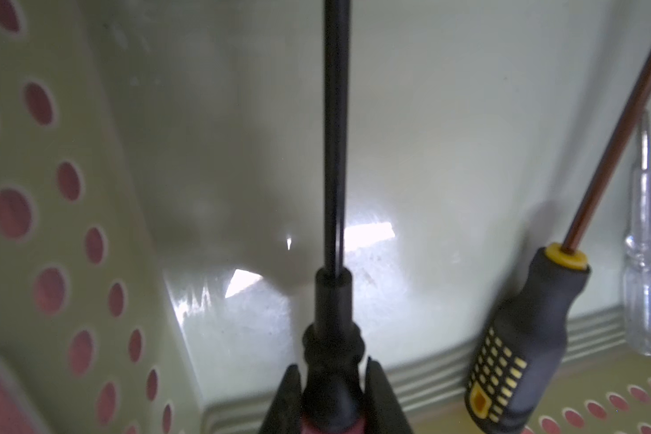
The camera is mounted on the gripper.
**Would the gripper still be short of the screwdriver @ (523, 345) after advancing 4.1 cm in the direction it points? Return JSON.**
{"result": false}

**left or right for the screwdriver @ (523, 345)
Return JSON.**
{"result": "right"}

